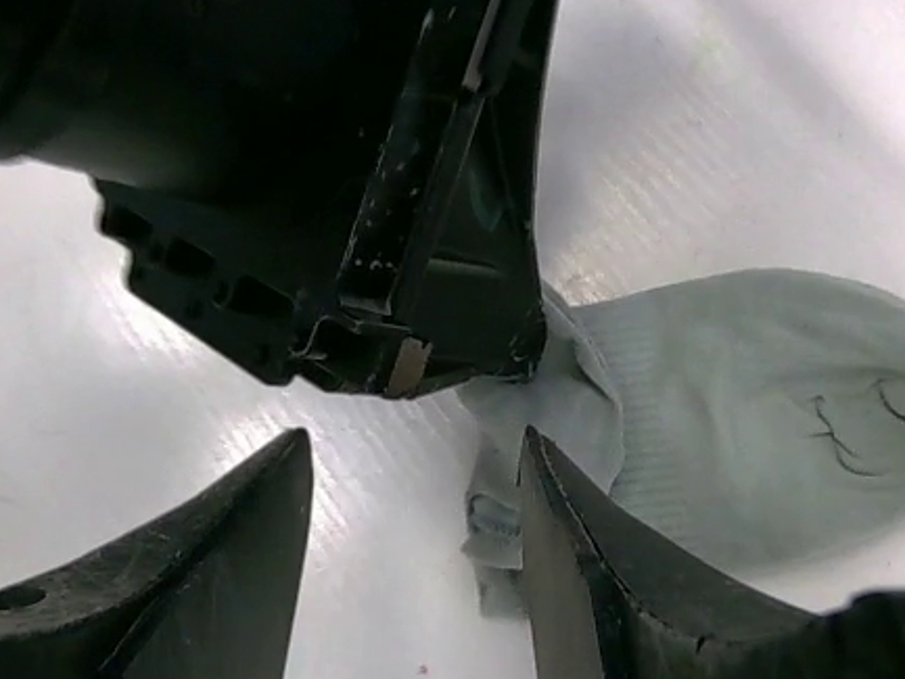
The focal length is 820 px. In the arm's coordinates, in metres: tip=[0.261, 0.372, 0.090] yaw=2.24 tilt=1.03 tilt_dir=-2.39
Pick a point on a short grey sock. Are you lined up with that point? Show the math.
Short grey sock: at (770, 414)
Spot straight below the gripper: (464, 463)
Gap right in the picture ≈ 0.081 m
Gap up in the picture ≈ 0.012 m
Picture right, in the arm's axes = (cos(yaw), sin(yaw)) = (cos(2.24), sin(2.24)) = (-0.620, 0.784)
Picture up, in the arm's axes = (-sin(yaw), cos(yaw)) = (-0.784, -0.620)
Move = gap right · picture right + gap up · picture up = 0.081 · (-0.620, 0.784) + 0.012 · (-0.784, -0.620) = (-0.060, 0.056) m
Goal = tip + move = (0.261, 0.372) + (-0.060, 0.056) = (0.201, 0.428) m
Distance to move = √((-0.060)² + 0.056²) = 0.082 m
Lined up (within 0.02 m)? 0.082 ≥ 0.02, so no
